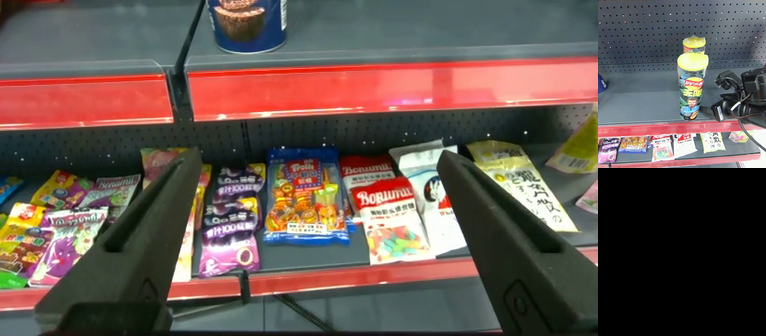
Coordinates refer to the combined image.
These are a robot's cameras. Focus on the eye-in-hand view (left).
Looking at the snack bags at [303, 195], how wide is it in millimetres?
155 millimeters
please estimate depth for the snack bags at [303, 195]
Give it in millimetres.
620 millimeters
